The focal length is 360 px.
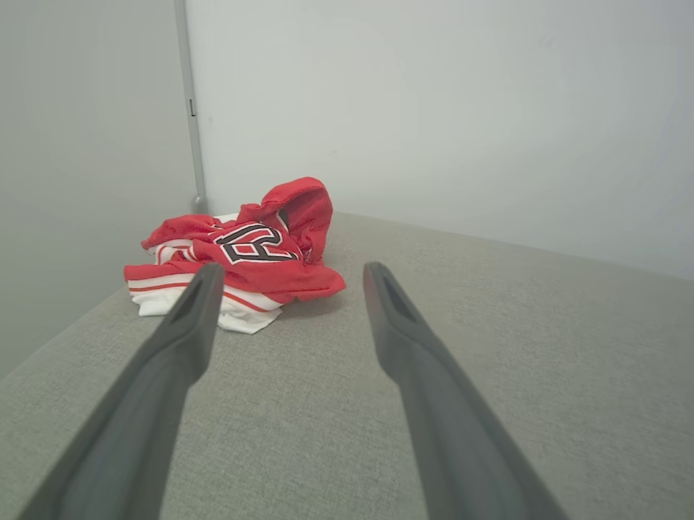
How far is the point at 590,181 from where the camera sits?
24.50 inches

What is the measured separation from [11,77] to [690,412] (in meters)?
0.802

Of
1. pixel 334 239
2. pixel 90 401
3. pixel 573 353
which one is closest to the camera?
pixel 90 401

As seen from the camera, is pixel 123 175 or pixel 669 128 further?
pixel 123 175

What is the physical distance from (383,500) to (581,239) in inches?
25.03

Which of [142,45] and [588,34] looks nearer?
[588,34]

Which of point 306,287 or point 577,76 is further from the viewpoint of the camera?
point 577,76

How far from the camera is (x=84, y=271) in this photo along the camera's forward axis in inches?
23.13

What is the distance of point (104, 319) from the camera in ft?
1.006

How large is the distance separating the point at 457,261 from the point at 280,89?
0.515 metres

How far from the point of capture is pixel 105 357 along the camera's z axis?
26.7 centimetres

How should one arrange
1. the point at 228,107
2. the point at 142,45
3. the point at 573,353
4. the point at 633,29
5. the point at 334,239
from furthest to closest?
the point at 228,107 > the point at 142,45 > the point at 633,29 > the point at 334,239 > the point at 573,353

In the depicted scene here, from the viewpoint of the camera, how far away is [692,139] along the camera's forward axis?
556 millimetres

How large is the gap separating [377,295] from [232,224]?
27.0 centimetres

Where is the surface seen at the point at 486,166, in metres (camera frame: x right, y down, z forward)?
(0.251, -0.170, 0.658)

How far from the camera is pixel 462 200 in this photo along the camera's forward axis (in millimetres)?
698

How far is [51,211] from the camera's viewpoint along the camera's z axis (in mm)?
507

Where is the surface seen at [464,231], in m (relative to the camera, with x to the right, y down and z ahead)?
(0.230, -0.057, 0.722)

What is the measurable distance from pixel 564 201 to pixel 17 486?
0.778 m

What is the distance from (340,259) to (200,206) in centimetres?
59.2

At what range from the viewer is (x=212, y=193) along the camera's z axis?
87.2 centimetres

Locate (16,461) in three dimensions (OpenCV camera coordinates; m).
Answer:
(-0.212, 0.132, 0.199)

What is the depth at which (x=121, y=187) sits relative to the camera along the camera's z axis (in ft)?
2.052
